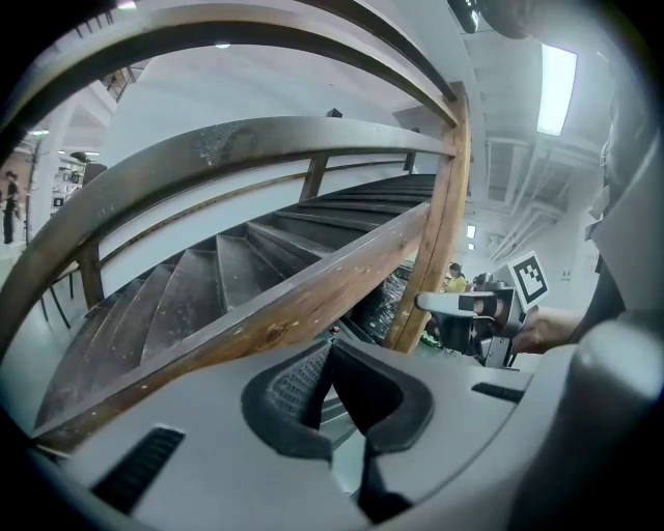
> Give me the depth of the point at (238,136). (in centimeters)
About 12.1 cm from the camera.
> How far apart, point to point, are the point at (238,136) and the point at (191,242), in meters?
The distance is about 1.602 m.
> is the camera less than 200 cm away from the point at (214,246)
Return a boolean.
True
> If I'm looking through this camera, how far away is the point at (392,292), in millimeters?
That's 1413 mm.
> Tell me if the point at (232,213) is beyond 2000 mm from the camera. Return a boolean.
False
